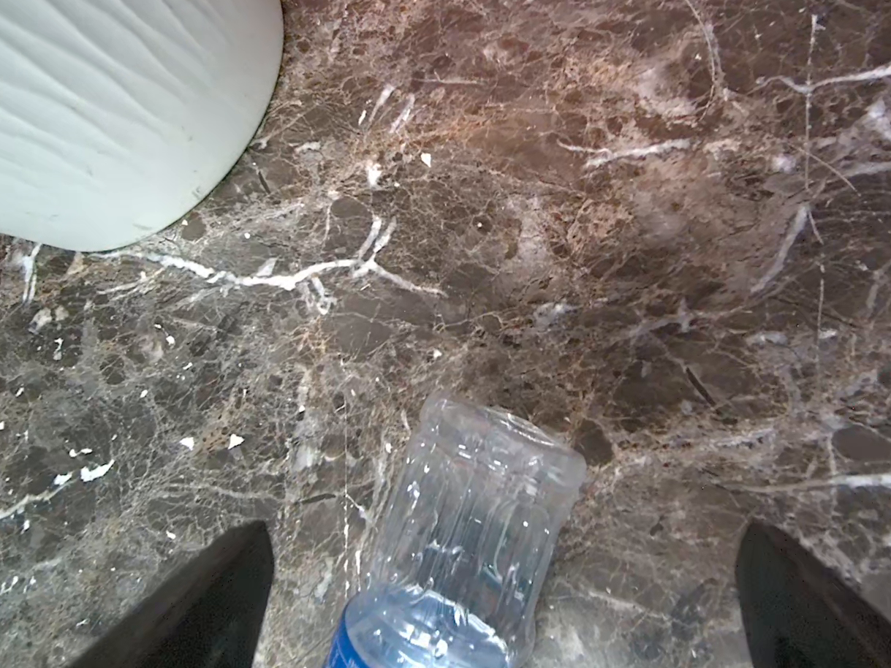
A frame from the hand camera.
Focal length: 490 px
the bottle at (435, 630) camera range (centimeters)	15
the bottle at (435, 630) lateral offset (centimeters)	2 to the left
Fingers up or down in cam image for the bottle at (435, 630)	down
